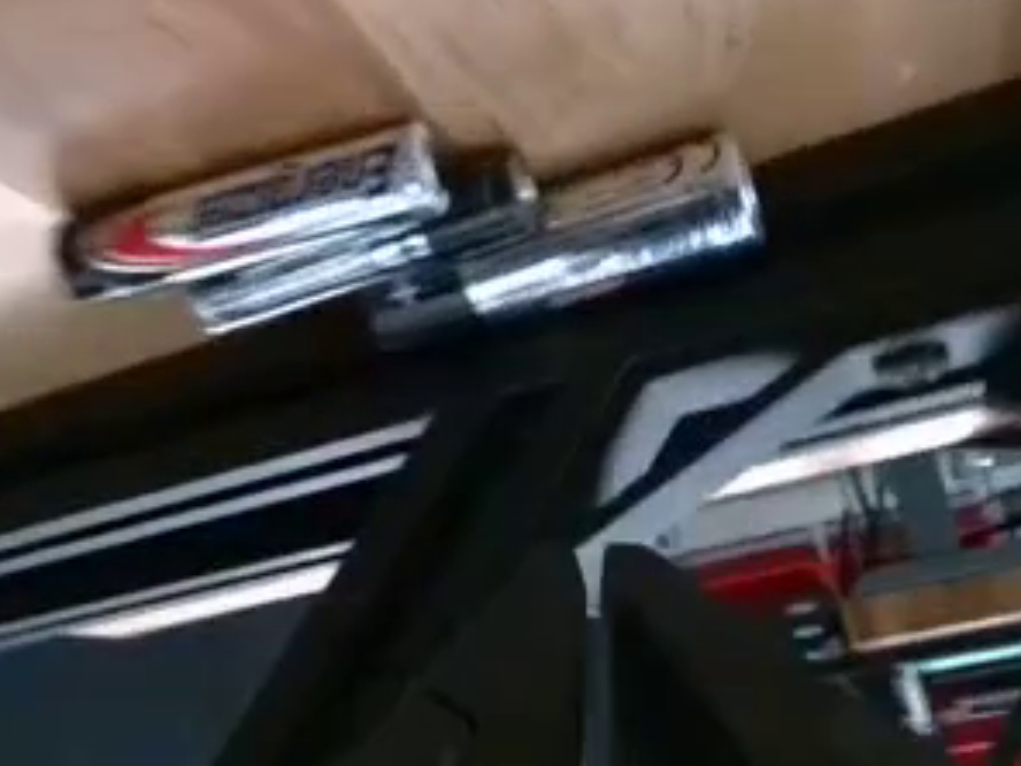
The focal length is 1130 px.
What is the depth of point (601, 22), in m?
0.117
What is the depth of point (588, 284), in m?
0.143
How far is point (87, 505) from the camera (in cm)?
17.5
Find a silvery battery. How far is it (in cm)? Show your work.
Position in the image: (312, 201)
Endpoints: (68, 273), (436, 169)
Apparent size = √((436 − 68)² + (273 − 169)²) = 382 px
Real size ≈ 4.6 cm
Depth = focal length × real size / apparent size = 1130 × 4.6 / 382 = 13.6 cm
